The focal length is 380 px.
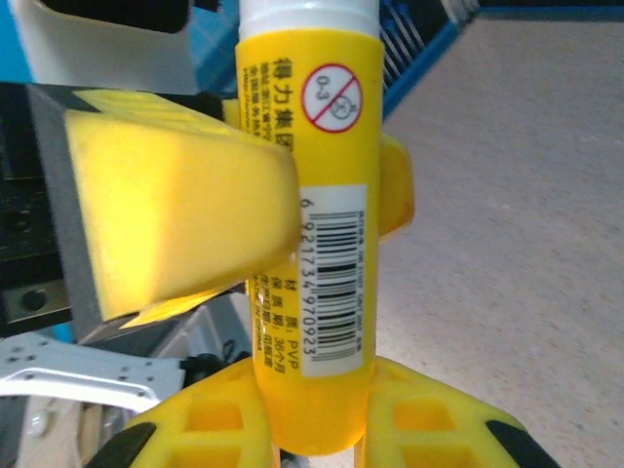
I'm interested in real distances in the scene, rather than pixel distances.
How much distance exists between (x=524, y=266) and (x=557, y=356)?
4.06 inches

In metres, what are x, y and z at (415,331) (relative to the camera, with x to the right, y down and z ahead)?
(0.127, 0.116, 0.472)

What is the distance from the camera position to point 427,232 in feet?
1.756

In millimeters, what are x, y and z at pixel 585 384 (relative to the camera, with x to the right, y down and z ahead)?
(247, 133, 343)

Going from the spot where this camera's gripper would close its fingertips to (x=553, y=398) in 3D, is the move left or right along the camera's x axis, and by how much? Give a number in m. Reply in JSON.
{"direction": "right", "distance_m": 0.222}

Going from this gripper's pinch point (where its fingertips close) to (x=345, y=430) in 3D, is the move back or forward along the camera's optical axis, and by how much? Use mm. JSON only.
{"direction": "back", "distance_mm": 20}

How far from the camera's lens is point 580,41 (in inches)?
21.03

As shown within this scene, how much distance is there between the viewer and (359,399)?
0.233ft

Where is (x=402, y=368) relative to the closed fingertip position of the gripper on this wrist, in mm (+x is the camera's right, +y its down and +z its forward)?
(18, -6, -10)

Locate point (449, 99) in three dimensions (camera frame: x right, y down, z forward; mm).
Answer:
(230, -233, 640)

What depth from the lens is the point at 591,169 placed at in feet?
1.428

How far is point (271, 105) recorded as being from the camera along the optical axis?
58 millimetres

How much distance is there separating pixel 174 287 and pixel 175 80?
0.103 m

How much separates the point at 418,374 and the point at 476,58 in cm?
71.1

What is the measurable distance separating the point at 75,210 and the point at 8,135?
0.052 m

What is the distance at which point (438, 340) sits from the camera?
44.9cm

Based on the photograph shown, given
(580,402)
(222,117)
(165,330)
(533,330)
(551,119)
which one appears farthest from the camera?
(165,330)

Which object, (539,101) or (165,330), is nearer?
(539,101)

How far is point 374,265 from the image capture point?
0.230 ft

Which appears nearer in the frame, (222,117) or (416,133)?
(222,117)

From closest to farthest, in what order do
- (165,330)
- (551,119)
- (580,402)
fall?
(580,402) < (551,119) < (165,330)

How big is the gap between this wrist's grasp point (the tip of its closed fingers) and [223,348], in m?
0.618

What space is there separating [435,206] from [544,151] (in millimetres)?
151

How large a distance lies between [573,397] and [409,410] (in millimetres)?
367

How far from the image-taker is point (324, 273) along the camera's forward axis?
6.4cm

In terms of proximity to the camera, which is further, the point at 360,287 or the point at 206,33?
the point at 206,33

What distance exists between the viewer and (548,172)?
18.36 inches
